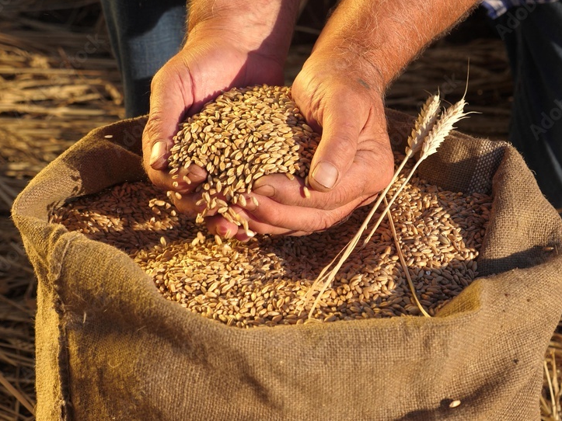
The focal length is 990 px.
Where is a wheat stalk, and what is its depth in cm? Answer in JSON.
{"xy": [413, 145], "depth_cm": 78.4}
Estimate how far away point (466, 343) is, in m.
0.68
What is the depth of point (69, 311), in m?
0.69
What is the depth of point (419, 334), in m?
0.66
